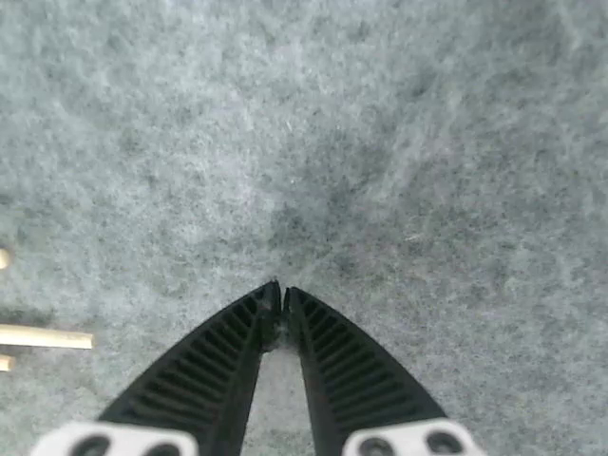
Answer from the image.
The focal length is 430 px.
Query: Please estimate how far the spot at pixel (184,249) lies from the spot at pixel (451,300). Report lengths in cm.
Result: around 8.2 cm
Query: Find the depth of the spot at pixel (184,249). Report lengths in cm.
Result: around 12.7 cm
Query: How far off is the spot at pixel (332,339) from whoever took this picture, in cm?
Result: around 10.3 cm
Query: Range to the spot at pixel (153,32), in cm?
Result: around 11.1 cm
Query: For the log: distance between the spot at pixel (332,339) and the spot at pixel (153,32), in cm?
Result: around 9.0 cm
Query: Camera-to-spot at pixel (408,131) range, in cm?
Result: around 11.7 cm
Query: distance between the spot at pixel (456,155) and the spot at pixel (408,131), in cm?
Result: around 1.5 cm
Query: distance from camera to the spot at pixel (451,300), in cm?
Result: around 13.1 cm
